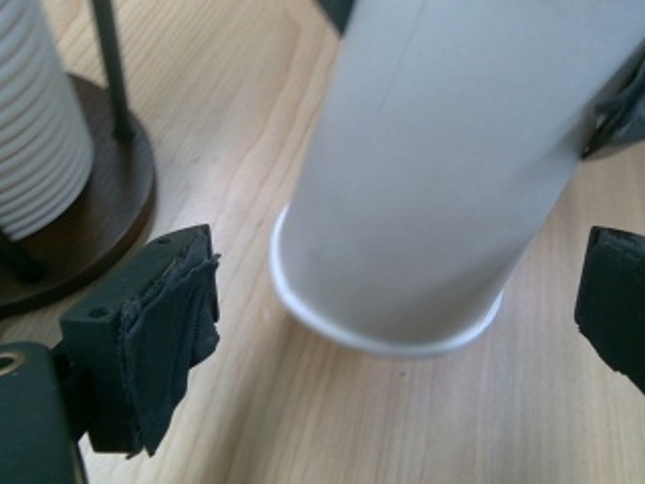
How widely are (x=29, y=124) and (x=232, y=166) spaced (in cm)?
8.2

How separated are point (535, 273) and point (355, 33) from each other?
6.34 inches

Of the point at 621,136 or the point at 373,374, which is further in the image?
the point at 373,374

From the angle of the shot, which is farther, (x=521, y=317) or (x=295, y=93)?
(x=295, y=93)

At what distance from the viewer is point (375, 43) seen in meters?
0.083

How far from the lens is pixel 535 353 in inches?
7.23

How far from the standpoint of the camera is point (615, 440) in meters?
0.171

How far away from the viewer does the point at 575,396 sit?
178mm

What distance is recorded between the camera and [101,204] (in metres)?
0.165

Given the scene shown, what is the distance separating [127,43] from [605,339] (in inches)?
9.37

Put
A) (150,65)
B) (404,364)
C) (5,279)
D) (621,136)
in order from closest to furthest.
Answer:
(621,136) < (5,279) < (404,364) < (150,65)

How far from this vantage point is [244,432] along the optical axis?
0.484 feet

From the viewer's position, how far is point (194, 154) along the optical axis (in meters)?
0.198

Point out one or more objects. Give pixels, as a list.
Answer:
- paper cup (430, 192)

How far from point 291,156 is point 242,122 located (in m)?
0.029

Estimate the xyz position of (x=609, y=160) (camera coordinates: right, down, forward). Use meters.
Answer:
(0.179, -0.051, 0.260)

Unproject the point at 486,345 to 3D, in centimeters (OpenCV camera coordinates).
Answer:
(7.0, 4.4, 18.1)

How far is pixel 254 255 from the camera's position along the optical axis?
18.0cm
